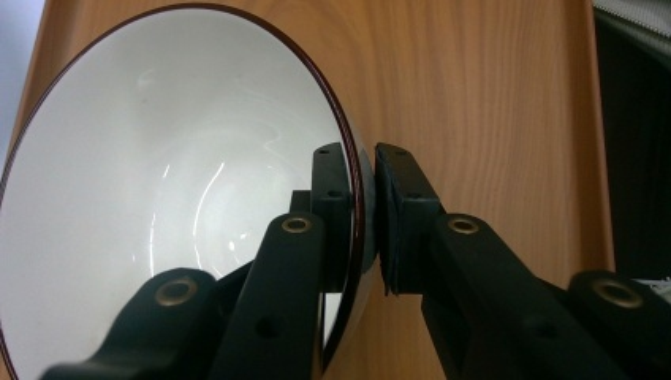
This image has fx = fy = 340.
How far back from the lens is point (70,92)?
Answer:
Maybe 5.3 inches.
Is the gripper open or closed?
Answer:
The gripper is nearly closed, with its fingers on either side of the rim.
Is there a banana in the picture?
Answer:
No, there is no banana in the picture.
Find the depth of the bowl seen at (174,181).
Answer:
Close to 6.2 inches.
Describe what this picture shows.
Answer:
A black two-fingered gripper has its fingers on either side of the dark rim of a white bowl, which sits on a wooden surface with raised edges.
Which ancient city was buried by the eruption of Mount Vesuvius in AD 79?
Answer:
Pompeii
